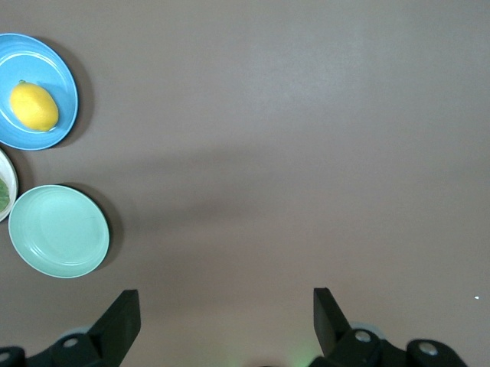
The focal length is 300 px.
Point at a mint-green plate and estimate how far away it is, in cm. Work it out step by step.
Pixel: (58, 229)
Edges: (9, 231), (108, 231)
Size in pixels = 108 - 9 = 99 px
True size ≈ 18.9 cm
Distance = focal length × true size / size in pixels = 300 × 18.9 / 99 = 57.3 cm
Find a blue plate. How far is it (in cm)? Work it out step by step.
Pixel: (27, 60)
Edges: (39, 41), (39, 149)
Size in pixels = 149 - 41 = 108 px
True size ≈ 18.7 cm
Distance = focal length × true size / size in pixels = 300 × 18.7 / 108 = 51.9 cm
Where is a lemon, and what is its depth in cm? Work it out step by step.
Pixel: (33, 105)
Edges: (19, 120), (48, 92)
Size in pixels = √((48 - 19)² + (120 - 92)²) = 40 px
True size ≈ 6.6 cm
Distance = focal length × true size / size in pixels = 300 × 6.6 / 40 = 49.5 cm
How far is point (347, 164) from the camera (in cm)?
56.4
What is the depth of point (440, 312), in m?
0.64
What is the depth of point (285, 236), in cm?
60.0
